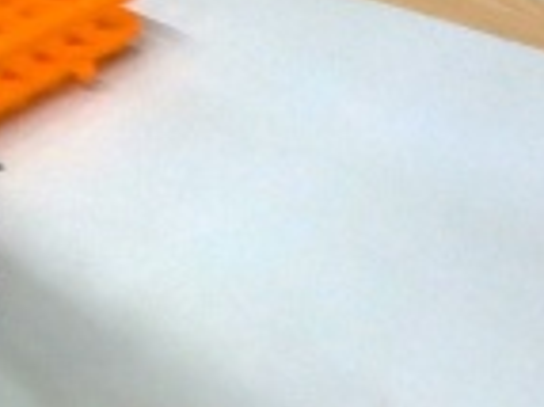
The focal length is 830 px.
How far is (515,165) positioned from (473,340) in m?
0.106

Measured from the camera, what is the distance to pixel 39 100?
0.437 meters

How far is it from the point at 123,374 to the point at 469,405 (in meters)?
0.122

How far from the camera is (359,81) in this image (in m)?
0.442

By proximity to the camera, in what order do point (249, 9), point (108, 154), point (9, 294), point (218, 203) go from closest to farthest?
point (9, 294) → point (218, 203) → point (108, 154) → point (249, 9)

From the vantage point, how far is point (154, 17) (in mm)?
502

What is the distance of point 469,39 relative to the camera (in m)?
0.467

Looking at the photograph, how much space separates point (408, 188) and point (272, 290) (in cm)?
8.6

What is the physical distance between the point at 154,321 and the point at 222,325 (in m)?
0.027

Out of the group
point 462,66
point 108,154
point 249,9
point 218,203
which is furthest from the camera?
point 249,9

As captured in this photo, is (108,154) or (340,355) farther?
(108,154)

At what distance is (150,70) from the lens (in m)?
0.458

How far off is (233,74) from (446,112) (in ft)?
0.379

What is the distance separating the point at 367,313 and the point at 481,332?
42mm

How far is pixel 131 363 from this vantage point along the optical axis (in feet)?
1.012

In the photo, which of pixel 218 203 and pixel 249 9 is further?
pixel 249 9

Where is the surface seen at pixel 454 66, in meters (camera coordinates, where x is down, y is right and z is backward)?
(-0.074, 0.097, -0.448)

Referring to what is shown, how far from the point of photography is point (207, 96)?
0.437 metres

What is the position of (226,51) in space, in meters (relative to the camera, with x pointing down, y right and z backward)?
(-0.088, -0.027, -0.469)

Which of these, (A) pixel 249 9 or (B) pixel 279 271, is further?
(A) pixel 249 9

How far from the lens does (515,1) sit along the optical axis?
21.08 inches

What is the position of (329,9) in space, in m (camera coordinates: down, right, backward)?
(-0.119, 0.034, -0.501)

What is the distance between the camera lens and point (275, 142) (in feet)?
1.329
